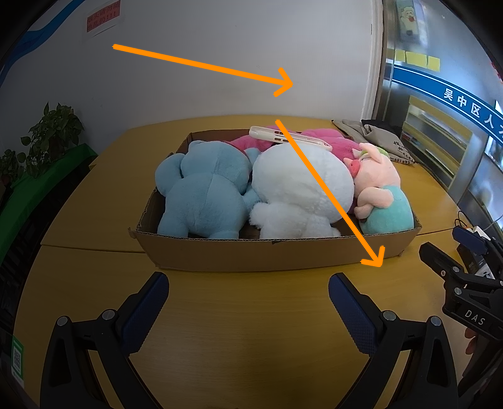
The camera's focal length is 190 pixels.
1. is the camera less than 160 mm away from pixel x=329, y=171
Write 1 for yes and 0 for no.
0
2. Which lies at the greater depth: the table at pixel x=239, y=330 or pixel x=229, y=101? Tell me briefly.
The more distant is pixel x=229, y=101.
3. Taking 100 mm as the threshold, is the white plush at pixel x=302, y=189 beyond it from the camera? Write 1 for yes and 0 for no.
1
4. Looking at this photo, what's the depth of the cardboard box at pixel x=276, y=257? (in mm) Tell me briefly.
243 mm or so.
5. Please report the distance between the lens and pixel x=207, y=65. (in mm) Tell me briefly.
Looks like 681 mm.
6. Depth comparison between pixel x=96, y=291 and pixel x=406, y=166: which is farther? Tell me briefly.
Pixel x=406, y=166.
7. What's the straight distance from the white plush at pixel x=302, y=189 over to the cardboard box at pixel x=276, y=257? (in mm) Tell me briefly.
92 mm
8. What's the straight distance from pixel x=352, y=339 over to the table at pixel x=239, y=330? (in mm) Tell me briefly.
Straight line: 156 mm.
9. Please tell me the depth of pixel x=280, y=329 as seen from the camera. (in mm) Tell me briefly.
Roughly 219 mm from the viewpoint.
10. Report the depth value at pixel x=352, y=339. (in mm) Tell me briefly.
197 mm or so.
